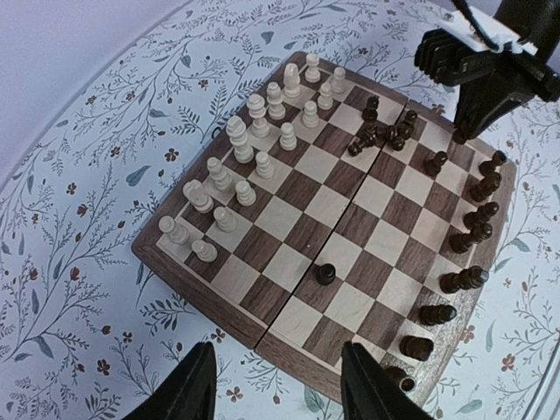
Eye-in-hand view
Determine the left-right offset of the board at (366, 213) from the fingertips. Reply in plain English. The TCP must translate sideways to align with the board at (366, 213), by 7.3 cm right.
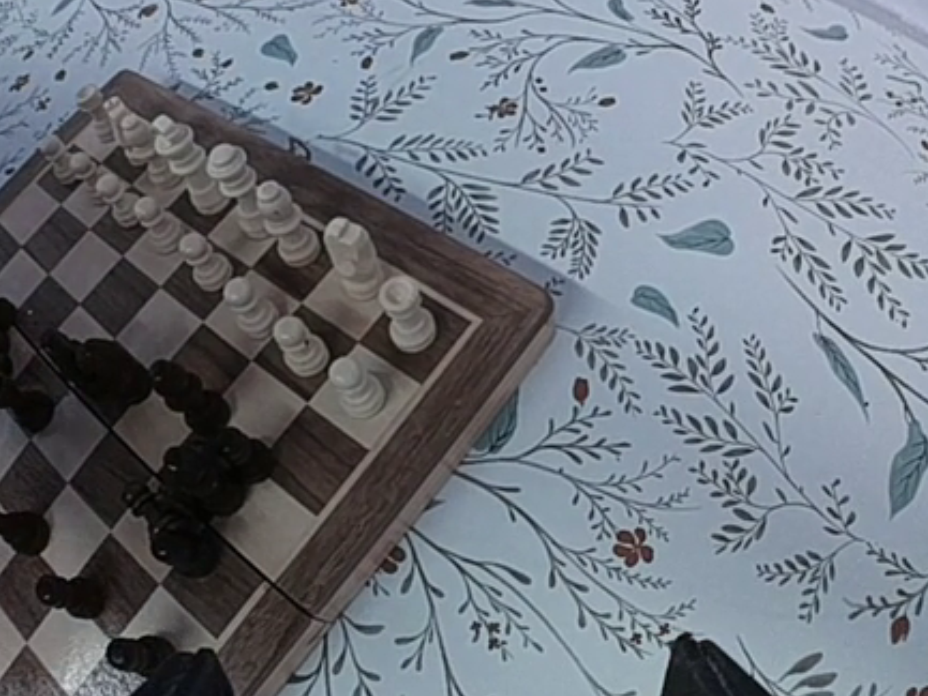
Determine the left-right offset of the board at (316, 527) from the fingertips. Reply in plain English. The TCP must translate sideways to align with the board at (316, 527), by 4.0 cm left.
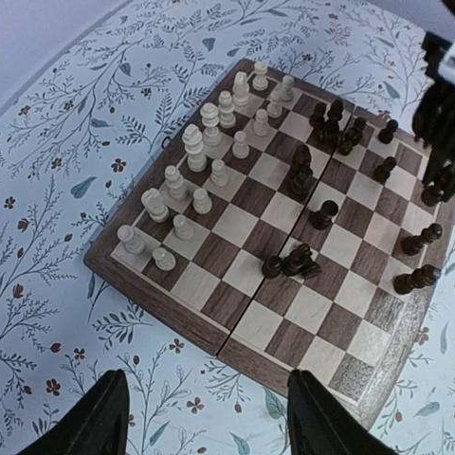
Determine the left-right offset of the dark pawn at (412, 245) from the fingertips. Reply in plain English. The TCP must translate sideways to align with the dark pawn at (412, 245), by 17.6 cm right.
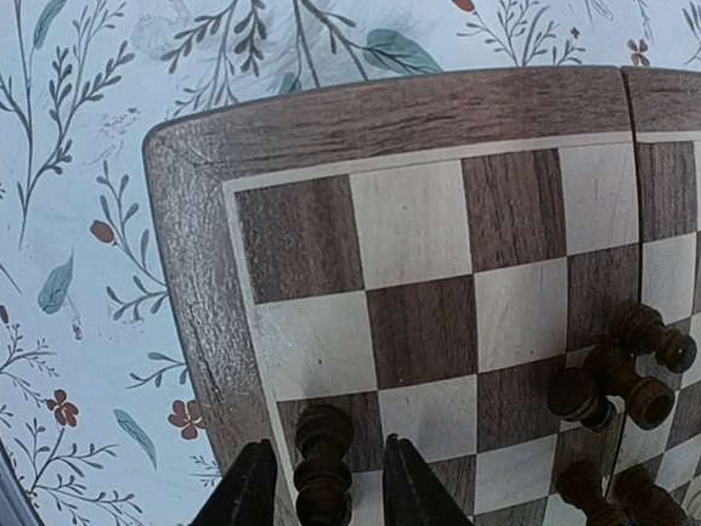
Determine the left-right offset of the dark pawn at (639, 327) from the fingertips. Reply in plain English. The TCP must translate sideways to align with the dark pawn at (639, 327), by 9.6 cm right.
